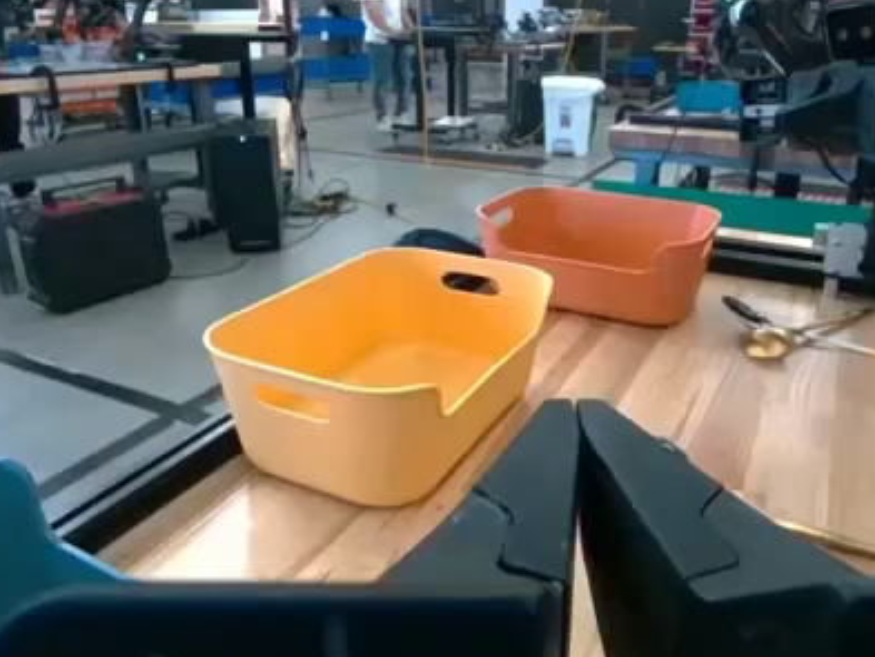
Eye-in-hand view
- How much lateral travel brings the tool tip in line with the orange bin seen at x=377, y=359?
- 111 millimeters to the left
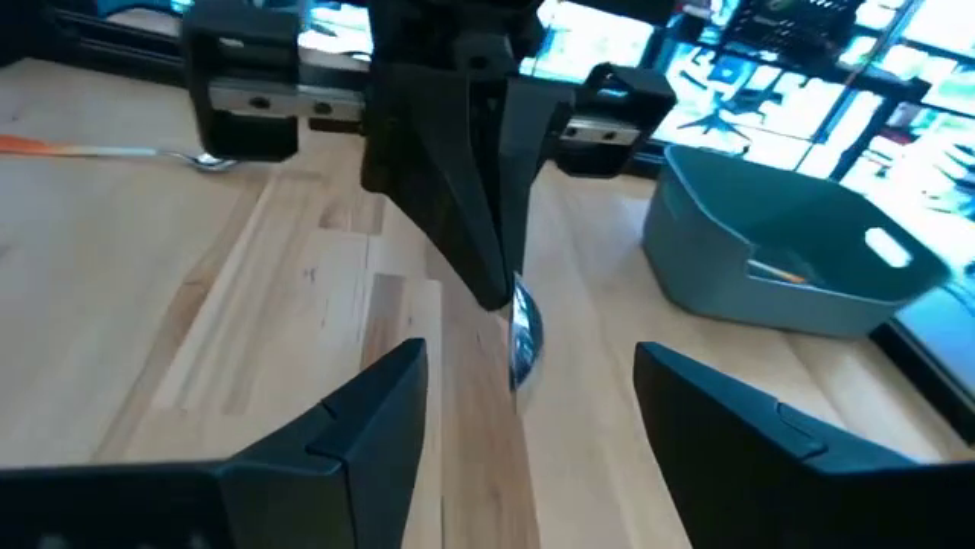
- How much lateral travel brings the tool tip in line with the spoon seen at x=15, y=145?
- 332 millimeters to the left
